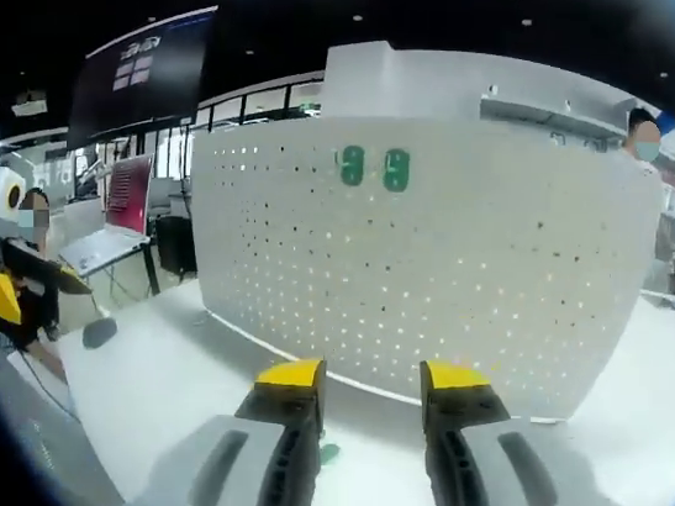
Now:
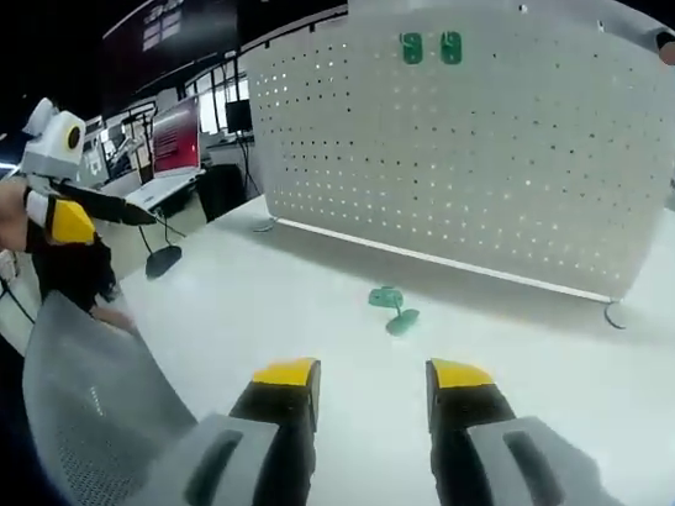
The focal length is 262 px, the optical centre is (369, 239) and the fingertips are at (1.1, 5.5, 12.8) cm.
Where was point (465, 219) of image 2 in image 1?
[398, 343]
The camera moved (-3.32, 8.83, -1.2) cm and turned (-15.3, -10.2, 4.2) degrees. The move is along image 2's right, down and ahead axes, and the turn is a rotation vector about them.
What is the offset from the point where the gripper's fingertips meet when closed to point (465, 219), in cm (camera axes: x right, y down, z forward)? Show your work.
In image 1: (398, 343)
Lens distortion: too large to triangulate
Depth by eye ≈ 34.7 cm
Right of the camera ≈ 13.5 cm
Down from the camera ≈ -2.8 cm
From the fingertips = (right, down, depth) - fingertips = (13.5, -2.8, 34.7) - (1.1, 5.5, 12.8) = (12.4, -8.3, 21.9) cm
Between the fingers? no
